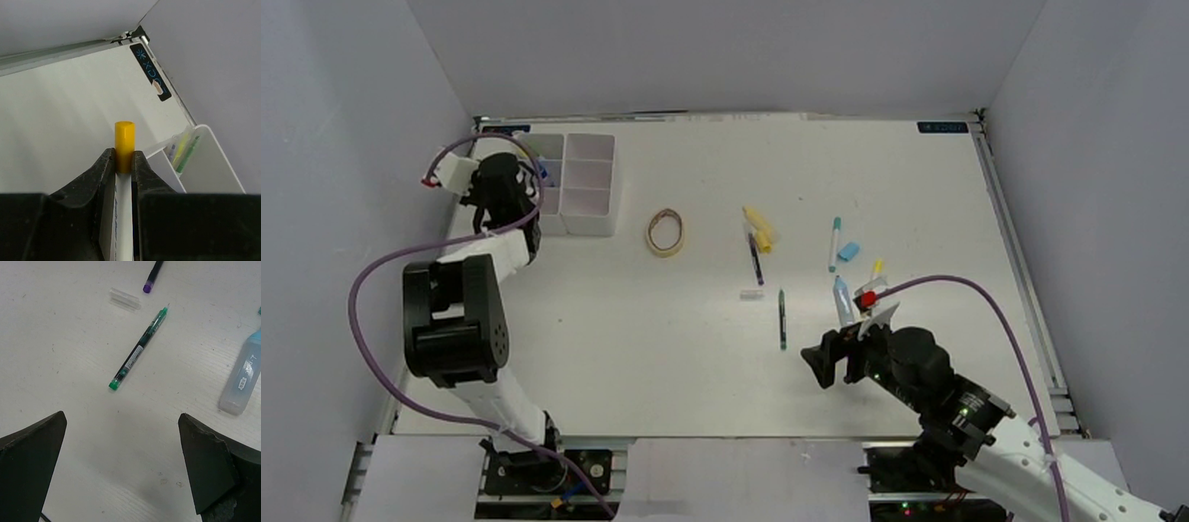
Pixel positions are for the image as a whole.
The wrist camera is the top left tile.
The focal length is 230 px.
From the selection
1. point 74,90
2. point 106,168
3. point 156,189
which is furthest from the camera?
point 74,90

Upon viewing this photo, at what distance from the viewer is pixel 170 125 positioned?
1.296 ft

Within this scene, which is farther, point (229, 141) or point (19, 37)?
point (229, 141)

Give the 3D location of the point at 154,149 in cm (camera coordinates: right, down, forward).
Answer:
(2.1, 1.7, 21.2)

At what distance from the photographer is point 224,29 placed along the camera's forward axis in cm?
35.9

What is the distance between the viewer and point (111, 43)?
1.321ft

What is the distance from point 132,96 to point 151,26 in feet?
0.542

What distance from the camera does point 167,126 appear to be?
1.281ft

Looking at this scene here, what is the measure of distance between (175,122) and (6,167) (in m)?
0.270

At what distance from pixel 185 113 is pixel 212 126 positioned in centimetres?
5.7

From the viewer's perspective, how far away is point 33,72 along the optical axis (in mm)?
284

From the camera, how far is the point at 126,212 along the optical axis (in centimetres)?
14.9

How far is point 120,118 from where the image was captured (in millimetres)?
339

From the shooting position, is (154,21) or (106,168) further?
(154,21)

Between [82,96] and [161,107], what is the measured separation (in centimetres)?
14.5

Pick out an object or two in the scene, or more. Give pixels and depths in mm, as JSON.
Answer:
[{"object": "yellow cap", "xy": [124, 136], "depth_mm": 133}]

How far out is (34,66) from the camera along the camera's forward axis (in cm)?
28.8

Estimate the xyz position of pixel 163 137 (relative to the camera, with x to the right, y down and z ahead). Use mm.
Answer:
(53, 11, 377)
